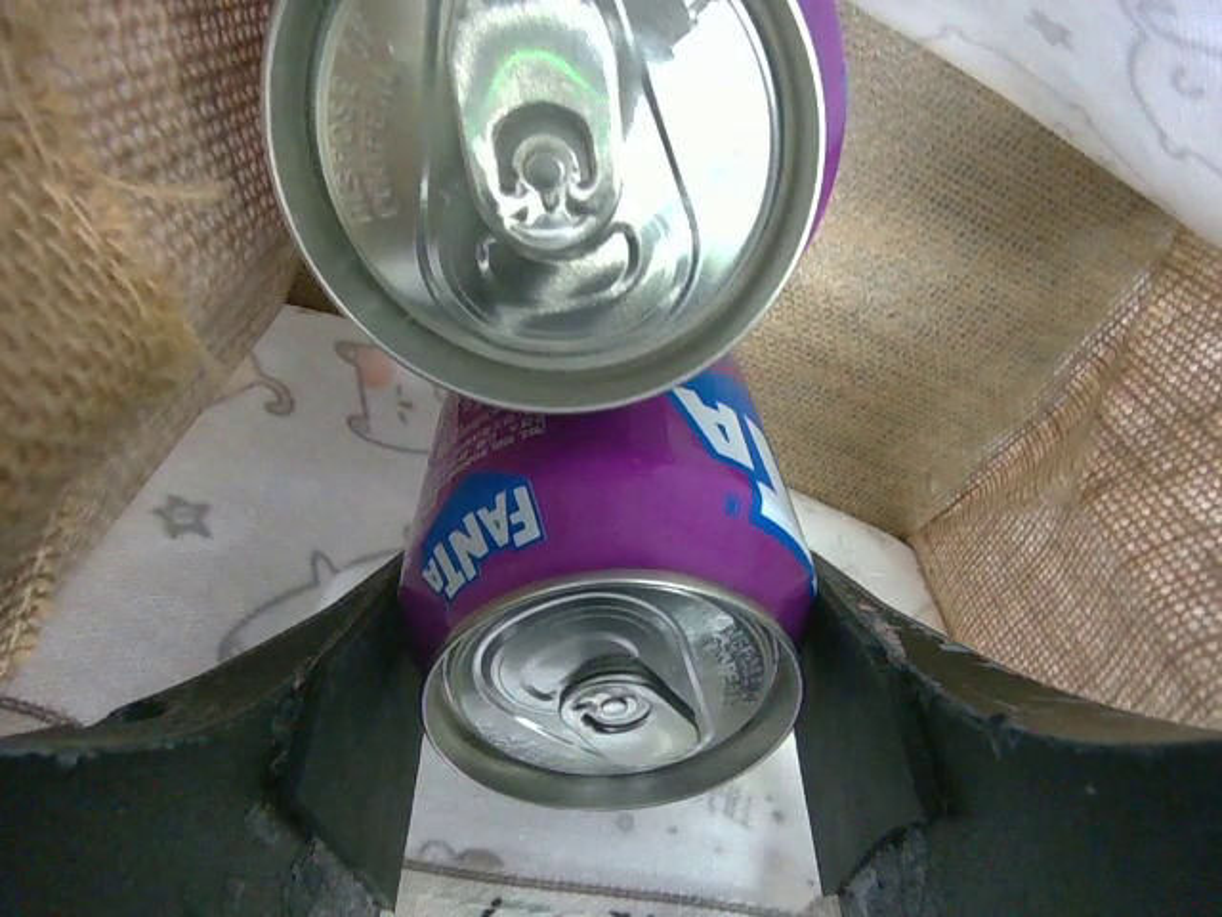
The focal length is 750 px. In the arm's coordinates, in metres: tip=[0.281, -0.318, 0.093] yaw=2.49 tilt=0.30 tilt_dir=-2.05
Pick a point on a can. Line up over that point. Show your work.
Can: at (554, 199)
Going straight down, the gripper lands at: (610, 553)
Offset right in the picture ≈ -0.001 m
Offset up in the picture ≈ 0.079 m
Picture right, in the arm's axes = (cos(yaw), sin(yaw)) = (cos(2.49), sin(2.49)) = (-0.795, 0.606)
Picture up, in the arm's axes = (-sin(yaw), cos(yaw)) = (-0.606, -0.795)
Move = offset right × picture right + offset up × picture up = -0.001 × (-0.795, 0.606) + 0.079 × (-0.606, -0.795) = (-0.047, -0.063) m
Target = tip + move = (0.281, -0.318) + (-0.047, -0.063) = (0.234, -0.381) m
Length of the move = √((-0.047)² + (-0.063)²) = 0.079 m
Already lined up (within 0.02 m)? 0.079 ≥ 0.02, so no
